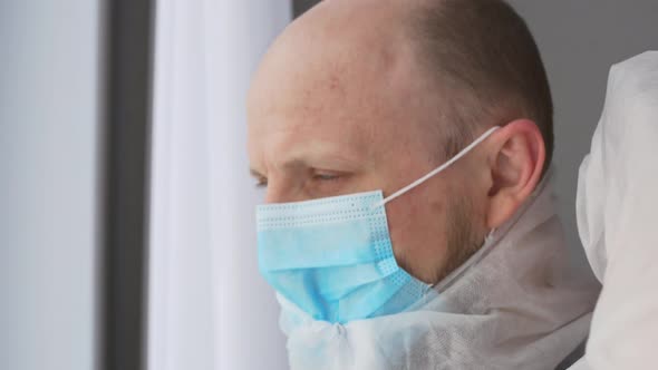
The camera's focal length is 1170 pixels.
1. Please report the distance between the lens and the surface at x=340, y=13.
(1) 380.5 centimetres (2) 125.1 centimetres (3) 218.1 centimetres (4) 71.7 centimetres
4
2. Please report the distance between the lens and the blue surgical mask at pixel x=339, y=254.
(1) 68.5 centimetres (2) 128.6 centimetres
1
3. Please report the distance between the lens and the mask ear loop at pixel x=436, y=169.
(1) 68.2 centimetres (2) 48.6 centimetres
1
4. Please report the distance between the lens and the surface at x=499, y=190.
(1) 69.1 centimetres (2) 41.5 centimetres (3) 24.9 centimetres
1
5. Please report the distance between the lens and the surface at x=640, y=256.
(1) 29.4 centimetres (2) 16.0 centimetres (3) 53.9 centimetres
3
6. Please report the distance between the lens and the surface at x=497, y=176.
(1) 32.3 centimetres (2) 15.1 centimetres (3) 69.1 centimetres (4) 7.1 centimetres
3
